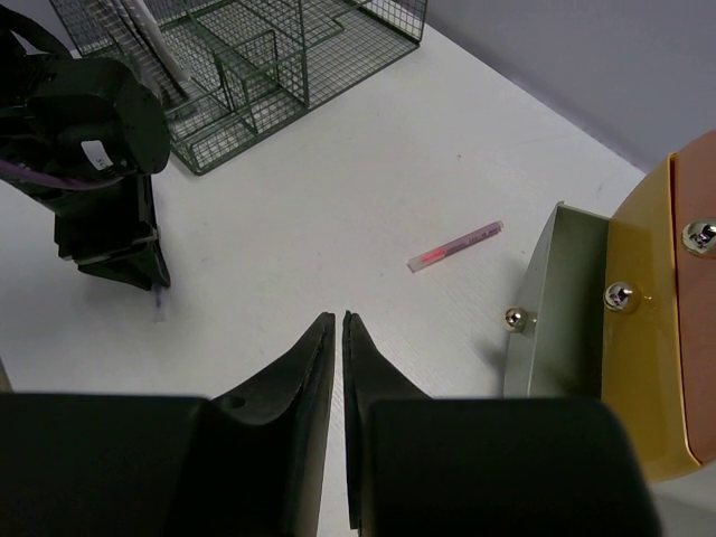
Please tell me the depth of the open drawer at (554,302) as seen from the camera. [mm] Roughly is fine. approximately 351 mm
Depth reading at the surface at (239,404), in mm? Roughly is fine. approximately 73 mm
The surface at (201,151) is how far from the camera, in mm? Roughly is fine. approximately 543 mm
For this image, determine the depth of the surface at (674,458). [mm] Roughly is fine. approximately 222 mm
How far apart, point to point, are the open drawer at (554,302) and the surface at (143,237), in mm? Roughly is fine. approximately 342 mm
